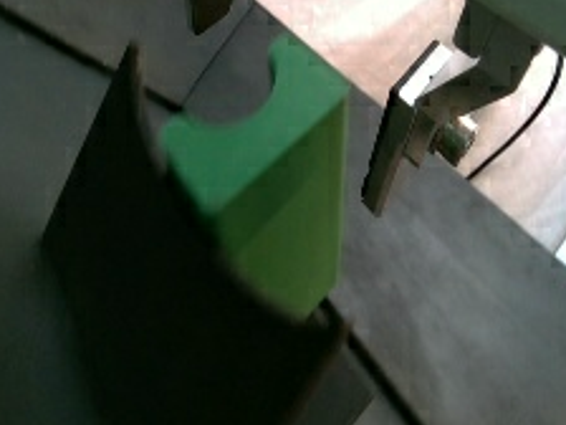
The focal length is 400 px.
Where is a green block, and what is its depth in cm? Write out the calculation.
Position in the image: (269, 183)
Edges: (216, 235), (345, 137)
Apparent size = √((345 - 216)² + (235 - 137)²) = 162 px
True size ≈ 5.5 cm
Depth = focal length · true size / apparent size = 400 · 5.5 / 162 = 13.6 cm
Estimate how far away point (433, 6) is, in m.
0.558
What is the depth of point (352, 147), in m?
0.435
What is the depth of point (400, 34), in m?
0.573
